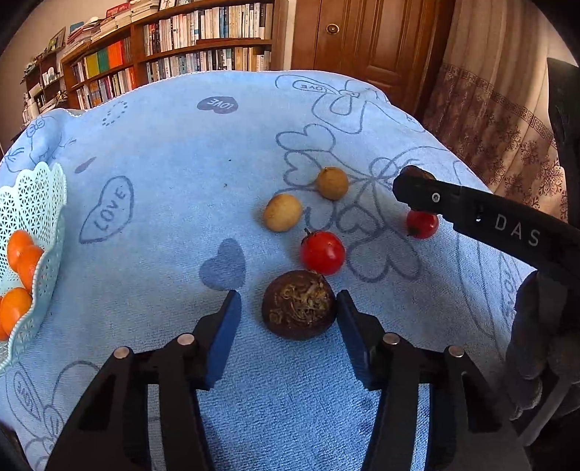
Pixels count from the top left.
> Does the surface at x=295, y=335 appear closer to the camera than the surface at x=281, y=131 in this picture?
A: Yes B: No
A: Yes
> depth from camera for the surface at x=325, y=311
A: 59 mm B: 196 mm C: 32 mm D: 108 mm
D: 108 mm
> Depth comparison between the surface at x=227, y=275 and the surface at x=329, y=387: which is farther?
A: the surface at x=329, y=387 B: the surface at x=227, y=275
B: the surface at x=227, y=275
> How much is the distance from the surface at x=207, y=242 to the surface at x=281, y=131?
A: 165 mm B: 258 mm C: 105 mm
A: 165 mm
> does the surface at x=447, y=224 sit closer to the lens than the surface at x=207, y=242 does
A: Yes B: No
B: No
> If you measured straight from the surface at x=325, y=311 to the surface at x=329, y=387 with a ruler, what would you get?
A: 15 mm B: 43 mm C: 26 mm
B: 43 mm
